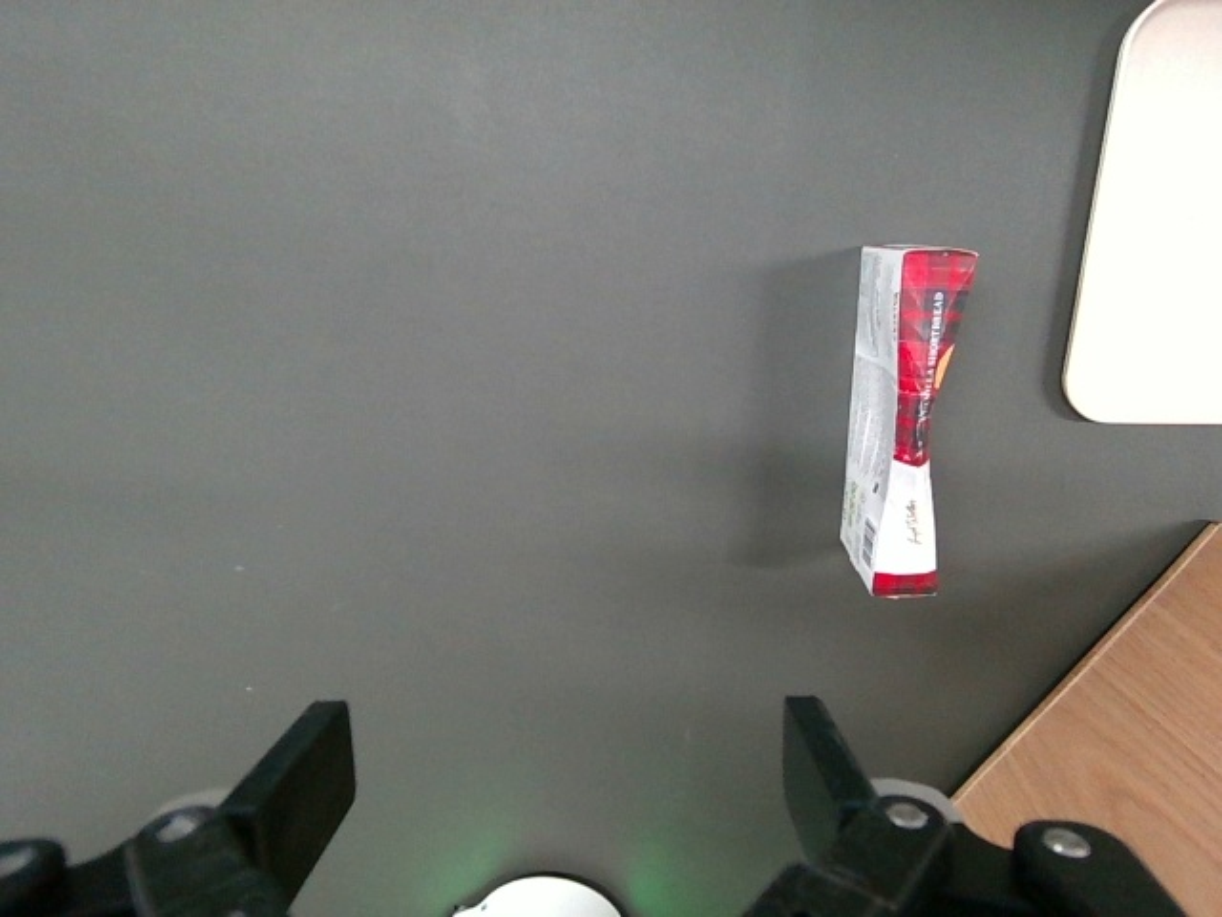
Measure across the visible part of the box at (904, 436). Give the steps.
Real span ≈ 21.0 cm
Opposite edges: (893, 597), (919, 246)
Span in the image = √((919 − 893)² + (597 − 246)²) = 352 px
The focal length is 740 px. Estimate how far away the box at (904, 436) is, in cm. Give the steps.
Distance = focal length × real span / span in the image = 740 × 21.0 / 352 = 44.1 cm
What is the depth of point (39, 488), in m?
0.58
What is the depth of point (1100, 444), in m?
0.53
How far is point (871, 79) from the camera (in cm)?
46.9
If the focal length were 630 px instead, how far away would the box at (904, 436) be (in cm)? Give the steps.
Distance = focal length × real span / span in the image = 630 × 21.0 / 352 = 37.6 cm
